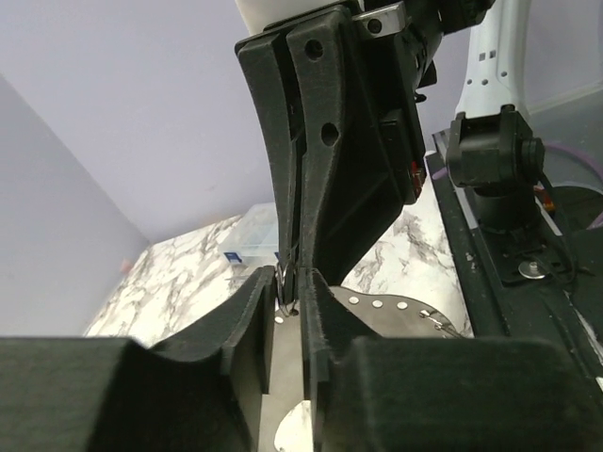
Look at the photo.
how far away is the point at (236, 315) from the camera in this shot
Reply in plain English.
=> It's 96 millimeters away.
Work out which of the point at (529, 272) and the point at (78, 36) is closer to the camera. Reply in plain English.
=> The point at (529, 272) sits closer.
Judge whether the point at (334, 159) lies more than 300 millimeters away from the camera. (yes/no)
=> No.
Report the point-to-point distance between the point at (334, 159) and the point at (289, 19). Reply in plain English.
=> Best guess: 61 millimeters.
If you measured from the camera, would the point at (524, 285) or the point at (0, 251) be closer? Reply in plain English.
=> The point at (524, 285) is in front.
